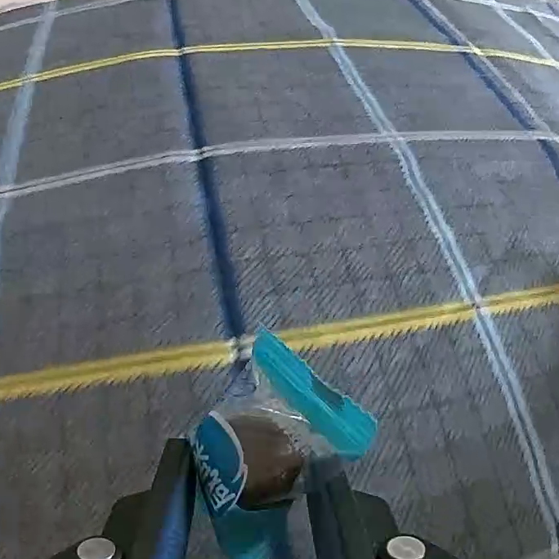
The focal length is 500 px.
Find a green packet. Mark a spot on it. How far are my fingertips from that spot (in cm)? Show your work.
Where the fingertips would meet: pixel (251, 457), depth ~ 13.1 cm
Green packet: pixel (279, 418), depth ~ 11.1 cm
Ahead = object depth - fingertip depth = 11.1 - 13.1 = -2.0 cm
Right of the fingertips ~ 0.6 cm
Down from the fingertips ~ -1.4 cm
Total distance = sqrt(ahead**2 + right**2 + down**2) = sqrt((-2.0)**2 + 0.6**2 + (-1.4)**2) = 2.5 cm
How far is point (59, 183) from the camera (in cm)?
22.8
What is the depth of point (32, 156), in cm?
23.9
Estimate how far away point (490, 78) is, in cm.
30.0
